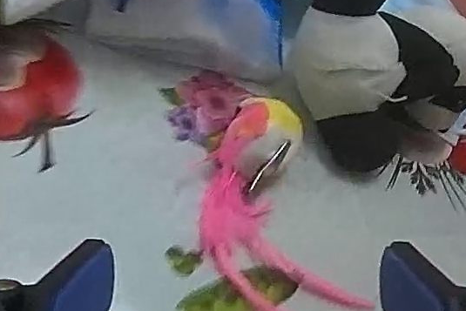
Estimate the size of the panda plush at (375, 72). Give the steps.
Real size ≈ 8.7 cm
Opposite edges: (322, 145), (424, 7)
Size in pixels = sqrt((424 - 322)^2 + (145 - 7)^2) = 172 px
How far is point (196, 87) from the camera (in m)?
0.308
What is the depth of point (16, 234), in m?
0.225
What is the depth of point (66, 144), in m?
0.259
